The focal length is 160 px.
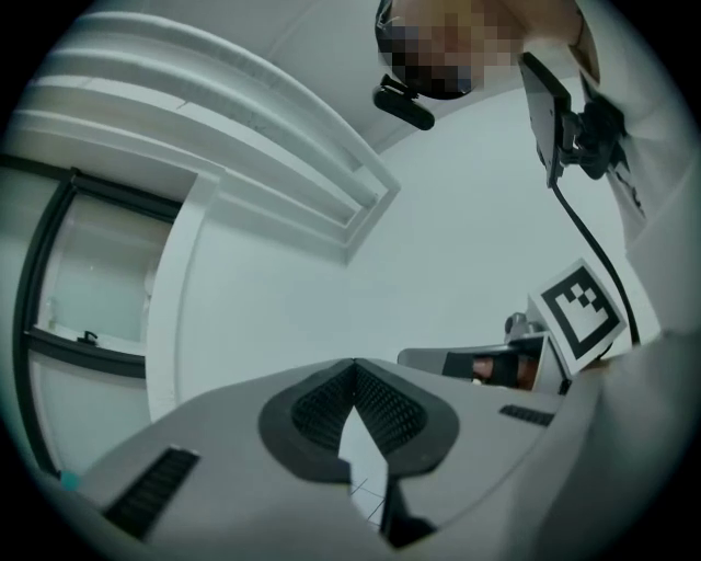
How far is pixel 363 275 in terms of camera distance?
106.0 cm

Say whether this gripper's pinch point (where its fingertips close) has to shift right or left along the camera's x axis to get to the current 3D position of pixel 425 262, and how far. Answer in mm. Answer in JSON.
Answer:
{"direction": "right", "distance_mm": 379}

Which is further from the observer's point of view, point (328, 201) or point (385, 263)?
point (328, 201)

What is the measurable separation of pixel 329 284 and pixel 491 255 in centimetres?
91.6

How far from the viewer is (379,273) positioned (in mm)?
979

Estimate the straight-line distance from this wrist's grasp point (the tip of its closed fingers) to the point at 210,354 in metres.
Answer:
0.734

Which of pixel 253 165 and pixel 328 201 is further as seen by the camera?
pixel 328 201

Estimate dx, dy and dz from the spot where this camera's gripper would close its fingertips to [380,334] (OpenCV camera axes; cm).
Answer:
(16.0, 24.6, 76.6)

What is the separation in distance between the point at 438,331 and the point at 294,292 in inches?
29.83

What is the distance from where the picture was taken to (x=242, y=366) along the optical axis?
1.948 feet

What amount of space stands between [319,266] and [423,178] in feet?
2.913

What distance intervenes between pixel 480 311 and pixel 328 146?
1713 millimetres

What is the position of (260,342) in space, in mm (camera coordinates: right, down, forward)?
(-415, 287, 681)

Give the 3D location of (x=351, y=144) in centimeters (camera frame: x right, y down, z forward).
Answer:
(0.5, -70.2, 70.7)

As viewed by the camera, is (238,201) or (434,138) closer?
(238,201)

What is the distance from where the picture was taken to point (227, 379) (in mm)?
532

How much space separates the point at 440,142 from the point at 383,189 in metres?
0.528

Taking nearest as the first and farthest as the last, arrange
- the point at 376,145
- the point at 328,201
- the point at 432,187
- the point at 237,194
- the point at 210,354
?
the point at 210,354 < the point at 237,194 < the point at 432,187 < the point at 328,201 < the point at 376,145

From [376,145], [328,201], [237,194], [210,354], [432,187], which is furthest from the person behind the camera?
[376,145]

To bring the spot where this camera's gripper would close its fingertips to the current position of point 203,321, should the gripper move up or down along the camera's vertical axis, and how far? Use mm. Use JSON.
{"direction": "down", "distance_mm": 111}

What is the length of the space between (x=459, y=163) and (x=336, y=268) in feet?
3.423

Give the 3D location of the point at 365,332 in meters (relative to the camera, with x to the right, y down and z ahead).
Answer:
(0.089, 0.307, 0.943)

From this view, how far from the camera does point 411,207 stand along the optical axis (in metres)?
0.928

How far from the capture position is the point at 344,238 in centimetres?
127.6

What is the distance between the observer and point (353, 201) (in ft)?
4.024

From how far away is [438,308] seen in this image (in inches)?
27.75

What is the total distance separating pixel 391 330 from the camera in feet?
2.751
